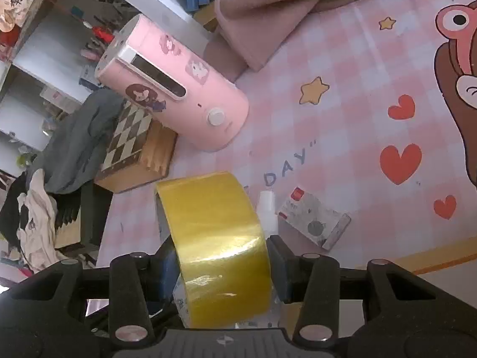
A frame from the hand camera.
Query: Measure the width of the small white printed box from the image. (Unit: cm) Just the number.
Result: 2.8
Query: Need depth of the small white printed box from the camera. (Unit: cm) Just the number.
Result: 22.8
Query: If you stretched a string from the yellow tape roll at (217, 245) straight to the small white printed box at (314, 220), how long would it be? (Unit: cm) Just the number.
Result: 12.6
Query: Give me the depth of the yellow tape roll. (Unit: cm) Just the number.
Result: 12.5
